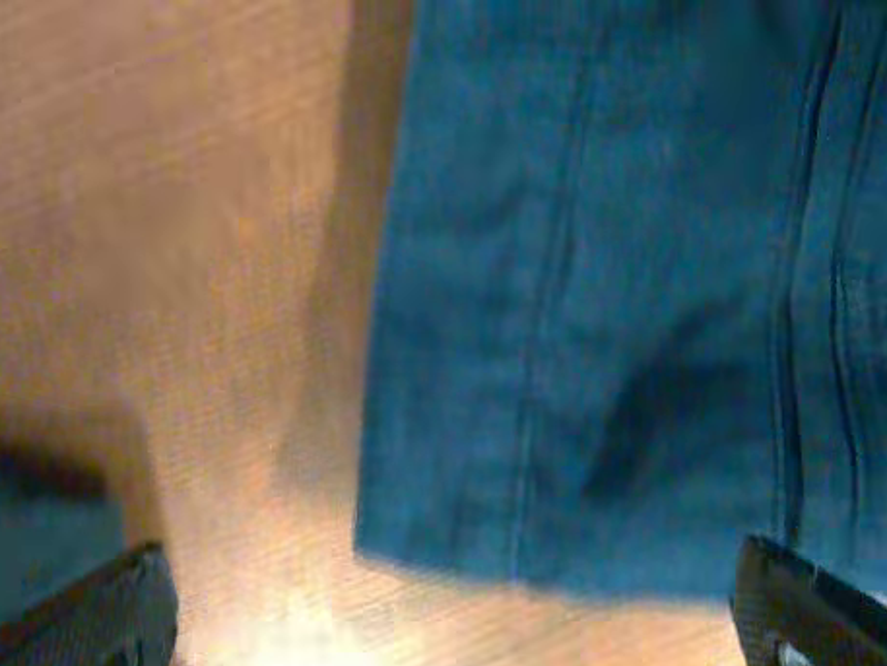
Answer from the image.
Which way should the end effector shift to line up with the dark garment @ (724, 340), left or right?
Right
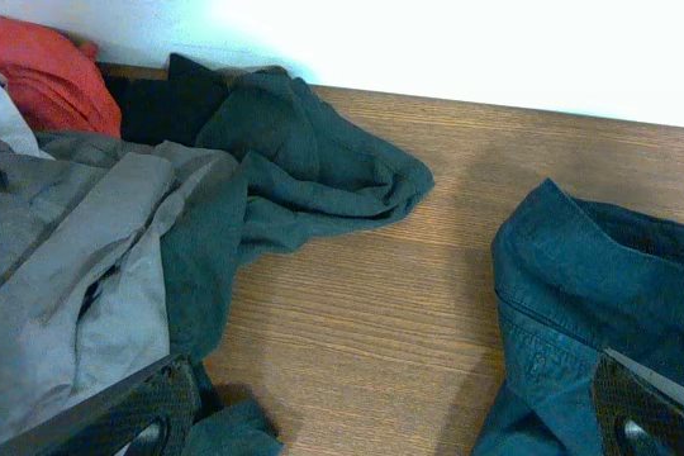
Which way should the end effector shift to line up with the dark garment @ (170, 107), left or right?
Left
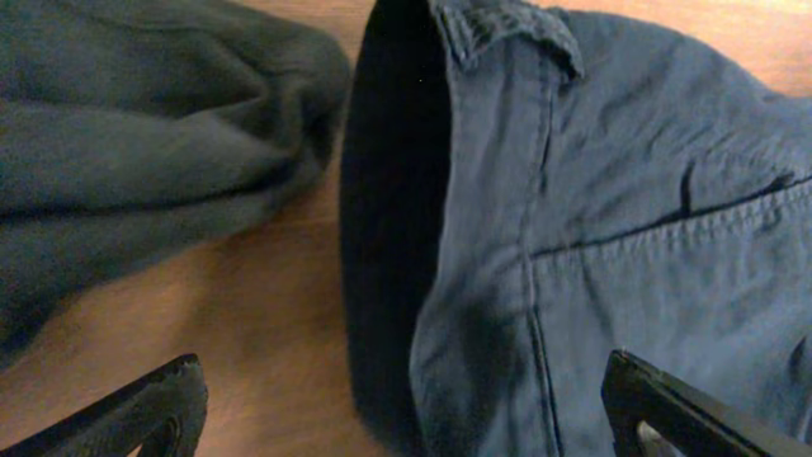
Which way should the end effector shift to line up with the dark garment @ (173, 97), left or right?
Left
